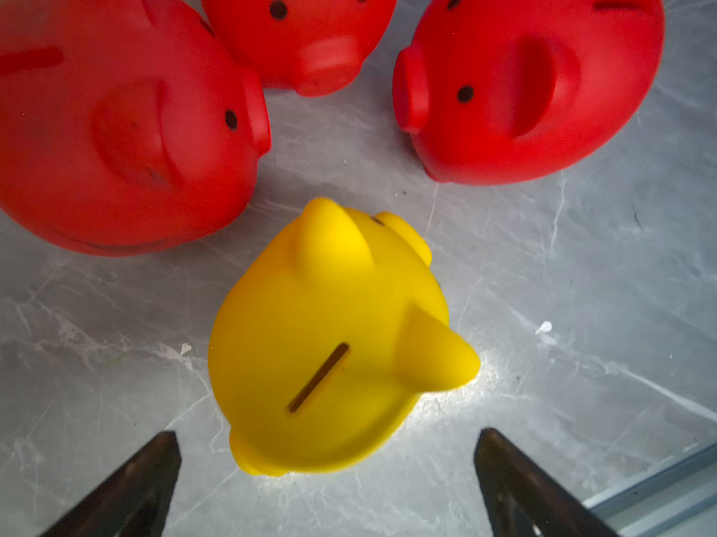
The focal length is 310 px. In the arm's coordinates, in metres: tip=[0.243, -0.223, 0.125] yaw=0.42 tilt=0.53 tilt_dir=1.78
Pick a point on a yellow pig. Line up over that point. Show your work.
Yellow pig: at (318, 345)
Where the gripper would land: (324, 421)
Gap right in the image ~ -0.003 m
Gap up in the image ~ 0.028 m
Image right, in the arm's axes = (cos(yaw), sin(yaw)) = (cos(0.42), sin(0.42)) = (0.913, 0.408)
Image up, in the arm's axes = (-sin(yaw), cos(yaw)) = (-0.408, 0.913)
Move = gap right * image right + gap up * image up = -0.003 * (0.913, 0.408) + 0.028 * (-0.408, 0.913) = (-0.014, 0.024) m
Goal = tip + move = (0.243, -0.223) + (-0.014, 0.024) = (0.229, -0.199) m
Length of the move = sqrt((-0.014)**2 + 0.024**2) = 0.028 m
Lined up to begin with (within 0.02 m)? 0.028 >= 0.02, so no
